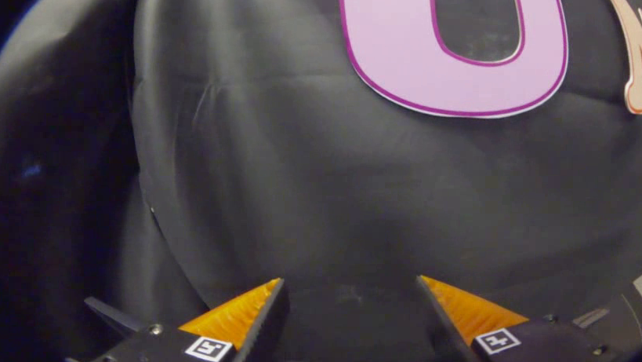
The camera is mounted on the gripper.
The surface at (302, 253) lies at roughly 0.330 m from the camera.
Looking at the surface at (399, 206) and the surface at (499, 105), the one further back is the surface at (399, 206).
Judging by eye, the surface at (533, 221) is 0.254 m from the camera.
The estimated depth of the surface at (405, 249) from the camera is 0.308 m.
